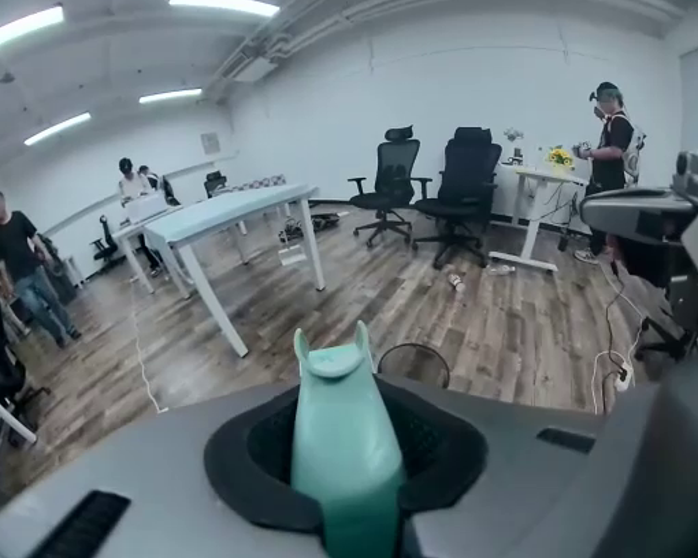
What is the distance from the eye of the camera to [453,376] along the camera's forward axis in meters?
0.838

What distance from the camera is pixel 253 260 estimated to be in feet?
6.836

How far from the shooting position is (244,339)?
1.157 metres

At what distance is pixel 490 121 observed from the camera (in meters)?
1.788

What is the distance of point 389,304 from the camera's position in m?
1.301

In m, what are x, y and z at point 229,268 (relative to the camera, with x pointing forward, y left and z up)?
(2.007, 1.277, 0.106)

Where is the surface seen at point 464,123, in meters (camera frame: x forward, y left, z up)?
(1.977, -1.428, 1.884)

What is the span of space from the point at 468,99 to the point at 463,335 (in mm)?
2678

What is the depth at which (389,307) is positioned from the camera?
50.44 inches

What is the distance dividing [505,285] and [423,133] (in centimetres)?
222.3

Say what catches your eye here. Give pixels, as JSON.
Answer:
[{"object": "teal handle", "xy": [342, 452]}]

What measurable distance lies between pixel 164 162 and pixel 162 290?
367.7 cm

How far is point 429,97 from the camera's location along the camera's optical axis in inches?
79.34

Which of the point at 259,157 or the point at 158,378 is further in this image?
the point at 259,157

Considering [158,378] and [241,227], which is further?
[241,227]

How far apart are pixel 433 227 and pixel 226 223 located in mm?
2166

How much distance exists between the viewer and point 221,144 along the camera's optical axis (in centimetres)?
411.8

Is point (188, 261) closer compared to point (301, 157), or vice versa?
point (188, 261)
